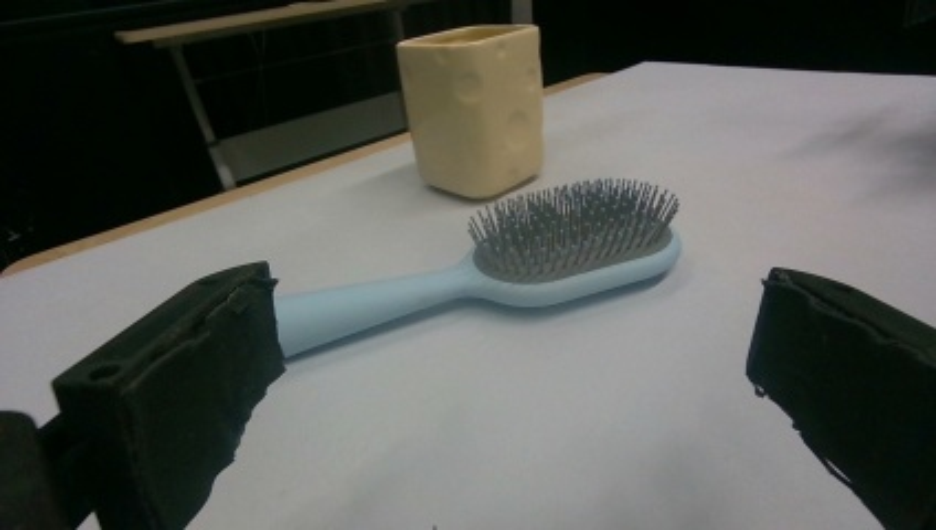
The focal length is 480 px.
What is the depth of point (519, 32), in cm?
32.2
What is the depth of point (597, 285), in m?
0.236
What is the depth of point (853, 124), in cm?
40.6
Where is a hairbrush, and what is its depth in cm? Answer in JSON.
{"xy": [577, 239], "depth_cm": 24.1}
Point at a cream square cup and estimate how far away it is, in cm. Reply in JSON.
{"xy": [469, 67], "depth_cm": 30.6}
